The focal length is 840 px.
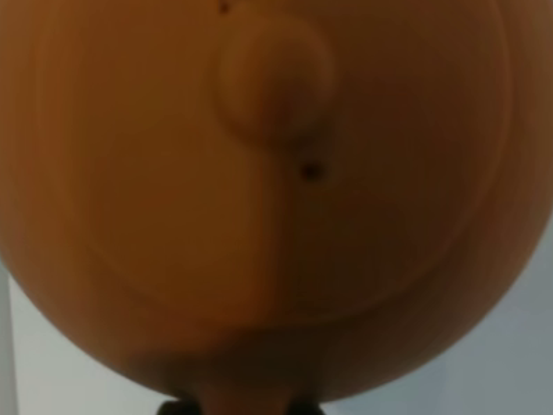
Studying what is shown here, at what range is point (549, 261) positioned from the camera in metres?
0.195

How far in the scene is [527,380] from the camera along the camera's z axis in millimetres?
202

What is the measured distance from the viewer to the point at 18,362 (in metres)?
0.360

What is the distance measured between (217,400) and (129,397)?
0.722 feet

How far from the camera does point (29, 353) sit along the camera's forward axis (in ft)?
1.158

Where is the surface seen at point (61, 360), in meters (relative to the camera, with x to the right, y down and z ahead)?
(-0.087, 0.062, 0.337)

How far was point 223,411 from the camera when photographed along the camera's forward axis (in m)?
0.100

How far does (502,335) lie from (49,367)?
0.206 meters

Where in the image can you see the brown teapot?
(267, 126)

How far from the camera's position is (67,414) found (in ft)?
1.114

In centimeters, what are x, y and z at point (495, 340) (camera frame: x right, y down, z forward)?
(5.2, 3.2, 20.6)

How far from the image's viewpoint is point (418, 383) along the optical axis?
0.223 meters

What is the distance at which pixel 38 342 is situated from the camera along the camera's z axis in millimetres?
348
